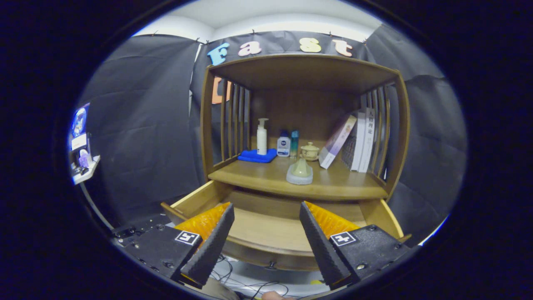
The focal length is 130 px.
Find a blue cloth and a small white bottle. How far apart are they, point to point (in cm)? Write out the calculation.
Blue cloth: at (248, 155), depth ≈ 55.0 cm
Small white bottle: at (284, 141), depth ≈ 60.0 cm
Difference across the image ≈ 16.8 cm
Depth difference = 60.0 - 55.0 = 5.0 cm
Distance = √(difference across the image² + depth difference²) = √(16.8² + 5.0²) = 17.5 cm
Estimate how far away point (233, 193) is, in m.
0.478
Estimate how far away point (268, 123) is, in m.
0.646
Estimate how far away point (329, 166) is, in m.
0.488
